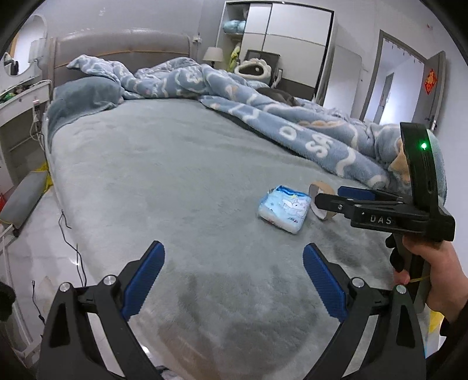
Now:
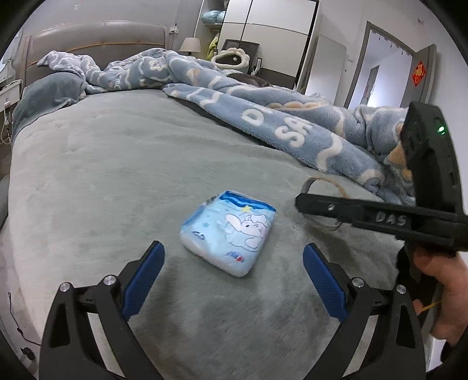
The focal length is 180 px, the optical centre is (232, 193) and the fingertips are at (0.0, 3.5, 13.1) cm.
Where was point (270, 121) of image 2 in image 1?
[301, 137]
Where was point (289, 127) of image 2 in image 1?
[316, 141]
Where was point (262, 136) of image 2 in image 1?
[295, 148]
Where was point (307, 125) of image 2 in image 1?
[329, 140]
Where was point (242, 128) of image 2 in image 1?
[280, 141]
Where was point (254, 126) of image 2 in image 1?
[289, 140]
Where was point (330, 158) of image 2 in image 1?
[346, 166]
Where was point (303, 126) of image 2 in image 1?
[326, 141]
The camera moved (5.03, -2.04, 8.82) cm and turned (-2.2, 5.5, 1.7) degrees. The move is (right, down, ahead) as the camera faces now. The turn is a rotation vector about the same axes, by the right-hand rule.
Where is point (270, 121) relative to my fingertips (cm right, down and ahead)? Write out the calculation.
Same point in image 1: (301, 137)
Lens distortion: too large to triangulate
Depth by eye ≈ 30.6 cm
Right of the camera ≈ 7.0 cm
Down from the camera ≈ -13.3 cm
Offset = (right, down, depth) − fingertips = (7.0, -13.3, 30.6) − (0.0, 3.5, 13.1) = (7.0, -16.8, 17.5) cm
Between the fingers? no
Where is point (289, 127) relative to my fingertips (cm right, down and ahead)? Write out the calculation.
Same point in image 1: (316, 141)
Lens distortion: too large to triangulate
Depth by eye ≈ 29.5 cm
Right of the camera ≈ 10.2 cm
Down from the camera ≈ -12.0 cm
Offset = (right, down, depth) − fingertips = (10.2, -12.0, 29.5) − (0.0, 3.5, 13.1) = (10.2, -15.5, 16.4) cm
Between the fingers? no
